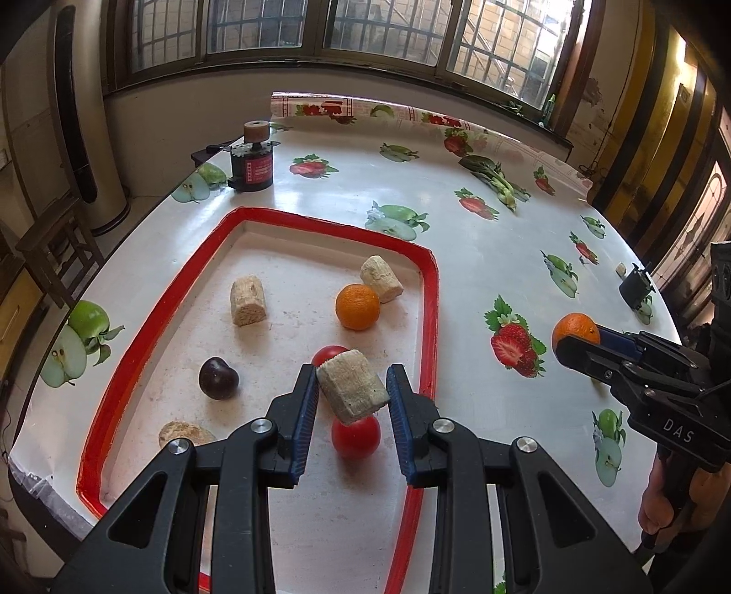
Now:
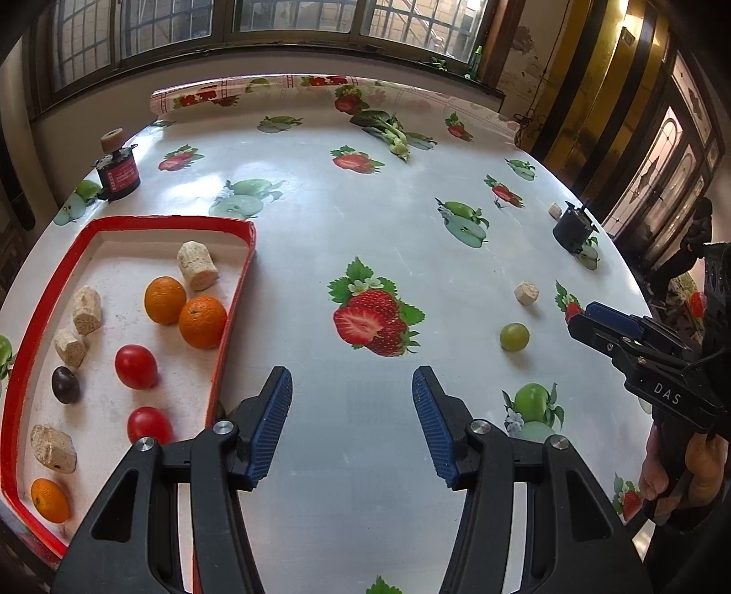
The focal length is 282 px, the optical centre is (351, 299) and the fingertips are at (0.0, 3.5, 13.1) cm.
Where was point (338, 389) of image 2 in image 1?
[499, 401]
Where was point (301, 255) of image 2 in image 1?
[457, 286]
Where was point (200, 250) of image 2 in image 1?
[387, 266]
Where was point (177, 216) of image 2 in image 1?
[348, 226]
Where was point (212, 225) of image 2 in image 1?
[386, 244]
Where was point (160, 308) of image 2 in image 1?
[363, 315]
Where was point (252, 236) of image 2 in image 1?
[435, 263]
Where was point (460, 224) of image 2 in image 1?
[560, 276]
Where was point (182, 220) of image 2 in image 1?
[354, 231]
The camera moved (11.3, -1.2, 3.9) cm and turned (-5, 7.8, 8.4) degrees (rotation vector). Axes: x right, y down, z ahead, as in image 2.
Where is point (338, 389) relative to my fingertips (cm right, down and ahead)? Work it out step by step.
In image 1: (499, 401)
Lens distortion: too large to triangulate
Estimated depth ≈ 18.3 cm
Right of the camera ≈ -0.8 cm
Down from the camera ≈ 6.0 cm
Offset = (right, down, depth) - fingertips = (-0.8, 6.0, 18.3) - (0.0, 3.5, 13.1) = (-0.8, 2.5, 5.2) cm
Would the fingertips close on that exact spot? no
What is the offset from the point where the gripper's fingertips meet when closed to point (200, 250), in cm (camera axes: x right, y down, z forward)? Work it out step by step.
In image 1: (387, 266)
Lens distortion: too large to triangulate
Estimated depth ≈ 20.0 cm
Right of the camera ≈ -12.0 cm
Down from the camera ≈ -3.9 cm
Offset = (right, down, depth) - fingertips = (-12.0, -3.9, 20.0) - (0.0, 3.5, 13.1) = (-12.0, -7.4, 6.9) cm
Would the fingertips close on that exact spot? no
